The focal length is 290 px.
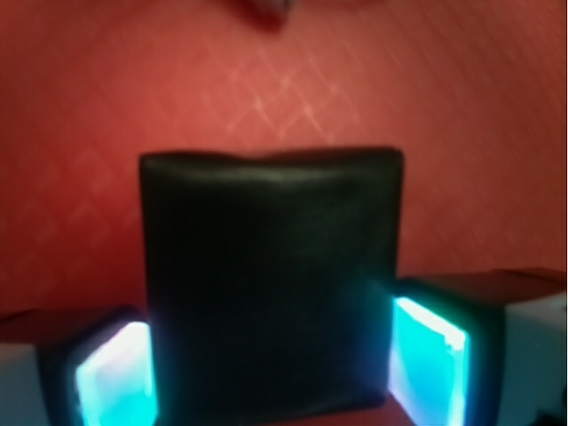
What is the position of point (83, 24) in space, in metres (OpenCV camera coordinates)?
(-0.052, -0.054, 0.075)

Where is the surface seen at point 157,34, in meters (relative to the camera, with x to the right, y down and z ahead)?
(-0.032, -0.052, 0.079)

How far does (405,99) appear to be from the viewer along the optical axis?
94 millimetres

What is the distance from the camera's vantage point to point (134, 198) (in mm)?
80

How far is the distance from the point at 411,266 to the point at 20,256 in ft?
0.38

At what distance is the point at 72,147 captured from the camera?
77 millimetres

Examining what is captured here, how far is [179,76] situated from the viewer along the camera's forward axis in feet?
0.27

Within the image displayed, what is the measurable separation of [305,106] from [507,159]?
79mm

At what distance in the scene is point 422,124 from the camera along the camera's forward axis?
0.10 meters

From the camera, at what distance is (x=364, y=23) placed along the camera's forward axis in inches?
3.55

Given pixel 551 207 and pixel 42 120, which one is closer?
pixel 42 120

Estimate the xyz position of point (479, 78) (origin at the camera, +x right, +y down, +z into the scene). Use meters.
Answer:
(0.076, -0.050, 0.099)

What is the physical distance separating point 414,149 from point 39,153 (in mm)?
112

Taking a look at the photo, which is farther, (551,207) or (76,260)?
(551,207)

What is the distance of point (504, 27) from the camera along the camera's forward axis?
0.330 feet

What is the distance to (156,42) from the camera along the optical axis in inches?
3.13

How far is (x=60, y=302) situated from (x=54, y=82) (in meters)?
0.06

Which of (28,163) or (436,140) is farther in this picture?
(436,140)

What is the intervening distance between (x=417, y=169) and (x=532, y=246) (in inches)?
2.40

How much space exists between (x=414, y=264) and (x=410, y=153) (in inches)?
1.45

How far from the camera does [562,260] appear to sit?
0.359 feet
